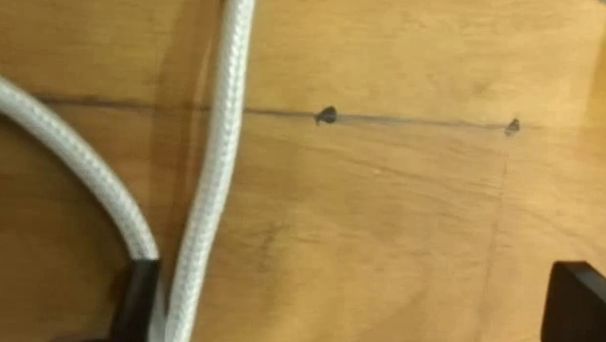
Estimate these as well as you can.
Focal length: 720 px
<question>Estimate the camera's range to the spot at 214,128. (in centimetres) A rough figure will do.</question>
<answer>16 centimeters</answer>
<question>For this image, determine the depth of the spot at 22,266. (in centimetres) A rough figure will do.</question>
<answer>15 centimeters</answer>
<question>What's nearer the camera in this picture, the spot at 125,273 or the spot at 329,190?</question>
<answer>the spot at 125,273</answer>
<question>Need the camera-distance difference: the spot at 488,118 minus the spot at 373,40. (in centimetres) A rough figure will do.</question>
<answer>3 centimeters</answer>
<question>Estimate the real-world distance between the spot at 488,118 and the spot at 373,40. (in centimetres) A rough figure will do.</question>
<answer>5 centimeters</answer>
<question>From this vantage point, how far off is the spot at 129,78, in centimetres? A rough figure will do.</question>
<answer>15 centimeters</answer>
